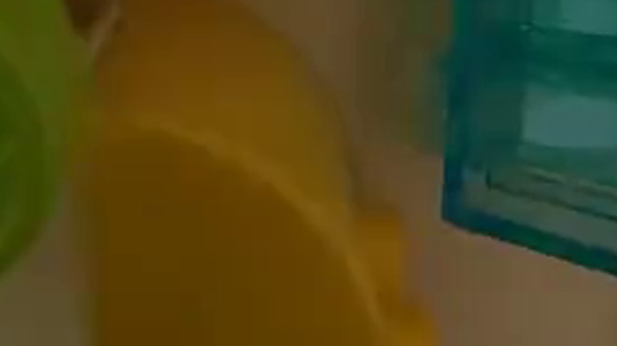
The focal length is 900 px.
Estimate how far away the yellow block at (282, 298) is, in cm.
6.4
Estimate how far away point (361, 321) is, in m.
0.060
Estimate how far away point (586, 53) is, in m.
0.068
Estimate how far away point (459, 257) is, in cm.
9.3
